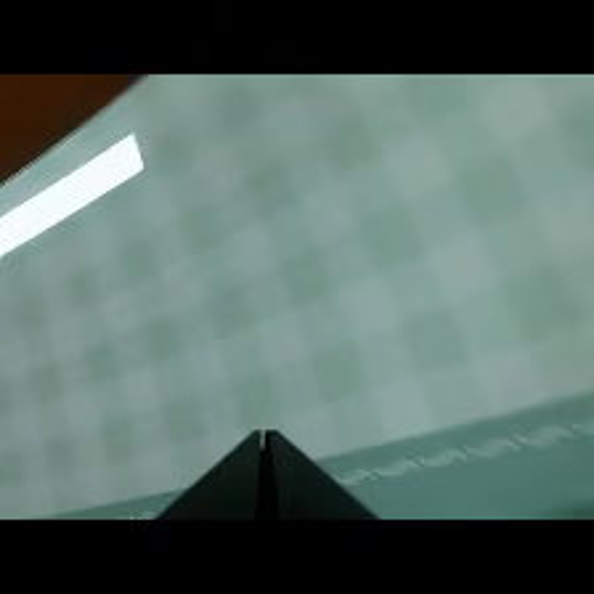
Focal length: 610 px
Prompt: How far is point <446, 245> away from point <324, 110>? Answer in millimeters.
Response: 154 millimeters

Prompt: Kindly provide the distance between point <483, 107> and point <22, 460>. Answer in millimeters.
Response: 546 millimeters

Prompt: For point <192, 125> and point <483, 107>, which is farther from the camera?
Response: Point <192, 125>

Prompt: For the log: distance between point <282, 303> and point <306, 229>? Answer in millimeters.
Response: 65 millimeters

Prompt: Give the depth of point <22, 460> relative to the camera. Answer in millimeters.
Response: 642 millimeters

